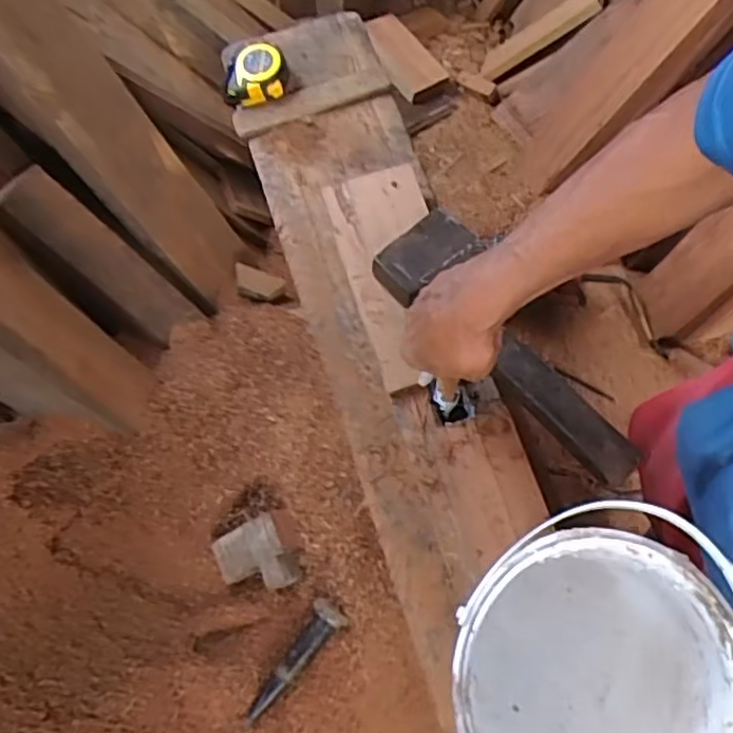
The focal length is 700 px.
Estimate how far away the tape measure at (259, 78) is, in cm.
85.8
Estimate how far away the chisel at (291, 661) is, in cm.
84.6
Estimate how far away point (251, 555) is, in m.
0.878
